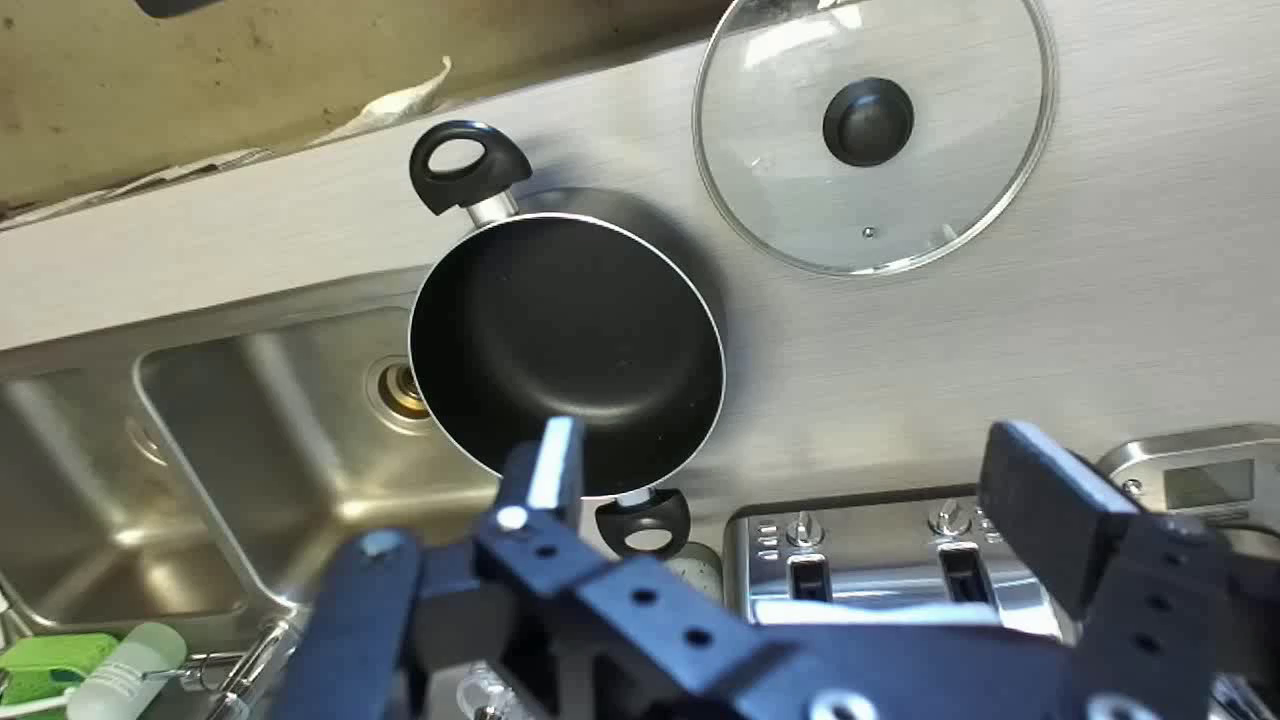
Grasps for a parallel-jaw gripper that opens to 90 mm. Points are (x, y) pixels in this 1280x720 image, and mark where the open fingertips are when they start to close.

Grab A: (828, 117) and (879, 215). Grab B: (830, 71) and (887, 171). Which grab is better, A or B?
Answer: B

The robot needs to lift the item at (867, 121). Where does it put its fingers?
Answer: [[813, 150], [919, 85]]

